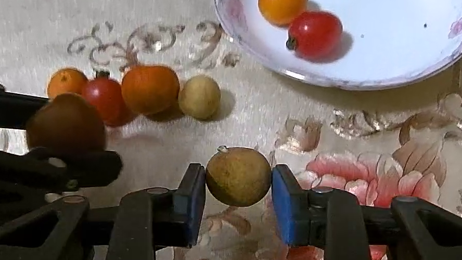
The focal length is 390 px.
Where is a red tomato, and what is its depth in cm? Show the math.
Position in the image: (316, 31)
Endpoints: (288, 31), (340, 38)
Apparent size = √((340 - 288)² + (38 - 31)²) = 52 px
True size ≈ 3.1 cm
Distance from the camera = focal length · true size / apparent size = 390 · 3.1 / 52 = 23.2 cm
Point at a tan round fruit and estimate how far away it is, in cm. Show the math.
Position in the image: (238, 174)
Endpoints: (238, 147), (238, 206)
Apparent size = 206 - 147 = 59 px
True size ≈ 2.1 cm
Distance from the camera = focal length · true size / apparent size = 390 · 2.1 / 59 = 13.9 cm
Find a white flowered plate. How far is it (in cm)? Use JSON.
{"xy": [406, 3], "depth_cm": 25.0}
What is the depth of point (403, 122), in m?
0.20
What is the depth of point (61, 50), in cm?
27.4
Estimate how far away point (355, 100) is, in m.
0.22
